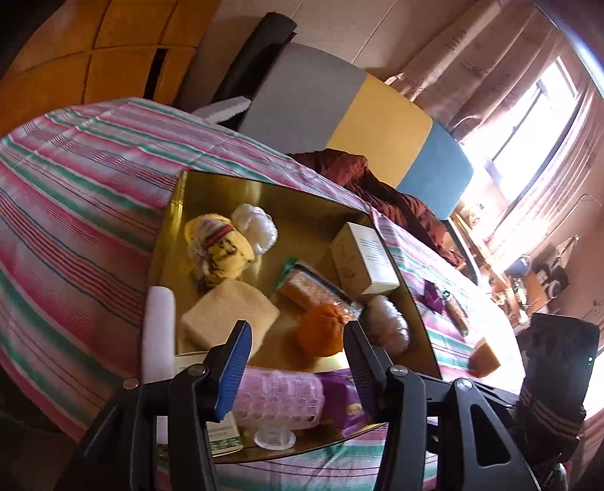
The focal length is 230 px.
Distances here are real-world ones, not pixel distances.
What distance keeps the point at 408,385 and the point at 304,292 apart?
167mm

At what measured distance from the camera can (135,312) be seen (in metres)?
0.160

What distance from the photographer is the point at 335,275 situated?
296 millimetres

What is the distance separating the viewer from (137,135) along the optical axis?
1.007 ft

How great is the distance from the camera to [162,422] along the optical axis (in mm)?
81

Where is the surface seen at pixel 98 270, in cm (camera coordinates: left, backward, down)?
(18.6, -15.9, 0.6)

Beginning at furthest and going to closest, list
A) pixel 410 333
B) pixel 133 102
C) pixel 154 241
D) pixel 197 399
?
pixel 133 102
pixel 410 333
pixel 154 241
pixel 197 399

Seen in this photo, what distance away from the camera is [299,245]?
302mm

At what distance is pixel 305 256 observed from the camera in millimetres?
293

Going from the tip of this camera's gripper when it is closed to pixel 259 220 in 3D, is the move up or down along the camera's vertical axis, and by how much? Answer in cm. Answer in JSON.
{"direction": "up", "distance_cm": 8.3}

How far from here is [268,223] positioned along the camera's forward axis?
252mm

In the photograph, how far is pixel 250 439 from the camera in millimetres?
121

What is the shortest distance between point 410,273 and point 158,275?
0.403m

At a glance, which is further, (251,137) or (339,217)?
(251,137)

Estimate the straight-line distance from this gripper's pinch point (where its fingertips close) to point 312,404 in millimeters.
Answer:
65

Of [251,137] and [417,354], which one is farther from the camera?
[251,137]

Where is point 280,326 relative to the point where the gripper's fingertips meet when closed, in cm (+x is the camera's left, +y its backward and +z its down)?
(1.5, -8.6, 2.5)

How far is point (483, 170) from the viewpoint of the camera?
3.532 ft

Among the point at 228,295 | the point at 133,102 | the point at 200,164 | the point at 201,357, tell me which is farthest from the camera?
the point at 133,102

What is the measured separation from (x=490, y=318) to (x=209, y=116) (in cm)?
103.5

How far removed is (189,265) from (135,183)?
158mm

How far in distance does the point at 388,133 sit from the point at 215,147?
77.7 cm

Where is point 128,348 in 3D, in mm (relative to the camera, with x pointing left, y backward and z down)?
(133, -139, 66)

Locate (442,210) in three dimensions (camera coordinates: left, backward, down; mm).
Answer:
(-746, -997, -276)

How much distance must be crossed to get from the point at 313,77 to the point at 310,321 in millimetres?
964

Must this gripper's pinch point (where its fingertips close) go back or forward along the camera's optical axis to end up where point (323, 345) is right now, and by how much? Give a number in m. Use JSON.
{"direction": "forward", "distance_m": 0.054}
